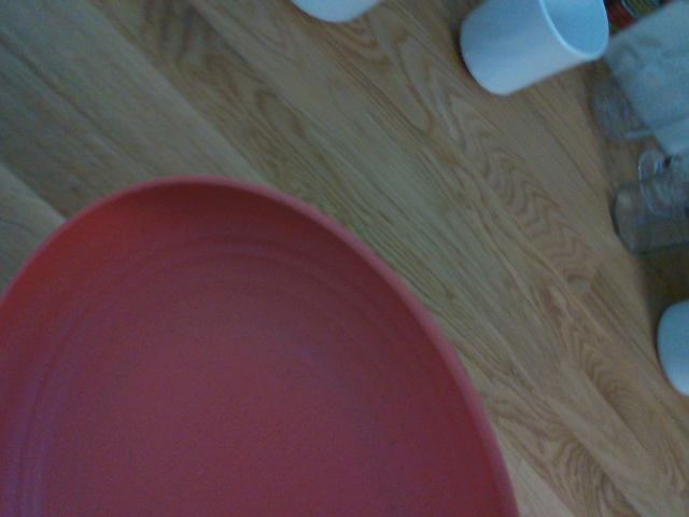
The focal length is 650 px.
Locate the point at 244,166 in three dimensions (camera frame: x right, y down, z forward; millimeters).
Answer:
(-61, -58, 403)

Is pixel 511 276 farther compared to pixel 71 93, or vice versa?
pixel 511 276

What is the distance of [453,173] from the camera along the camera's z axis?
1.691 feet

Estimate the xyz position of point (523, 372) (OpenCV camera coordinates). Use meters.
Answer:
(0.137, 0.086, 0.502)

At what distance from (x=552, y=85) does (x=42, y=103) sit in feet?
1.533

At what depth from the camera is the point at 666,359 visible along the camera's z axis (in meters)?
0.606

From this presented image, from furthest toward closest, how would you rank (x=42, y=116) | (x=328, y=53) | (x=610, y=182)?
(x=610, y=182), (x=328, y=53), (x=42, y=116)

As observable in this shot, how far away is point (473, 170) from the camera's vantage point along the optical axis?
1.740 ft

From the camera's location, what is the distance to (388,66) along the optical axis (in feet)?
1.644

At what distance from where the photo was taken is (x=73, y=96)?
35.2cm

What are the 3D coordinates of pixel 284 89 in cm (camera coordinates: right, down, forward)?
(-4.0, -11.4, 43.7)

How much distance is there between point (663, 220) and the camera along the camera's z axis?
60.0cm

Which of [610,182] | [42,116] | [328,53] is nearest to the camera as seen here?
[42,116]

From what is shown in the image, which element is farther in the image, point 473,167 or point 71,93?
point 473,167

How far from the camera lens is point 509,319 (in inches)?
19.99

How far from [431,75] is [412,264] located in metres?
0.166

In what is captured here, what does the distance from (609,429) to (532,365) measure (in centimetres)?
10.2

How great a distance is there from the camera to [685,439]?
2.002 feet

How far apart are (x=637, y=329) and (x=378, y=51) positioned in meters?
0.348

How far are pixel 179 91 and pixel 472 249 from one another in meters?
0.245

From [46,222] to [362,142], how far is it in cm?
22.2

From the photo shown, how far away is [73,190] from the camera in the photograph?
1.113ft
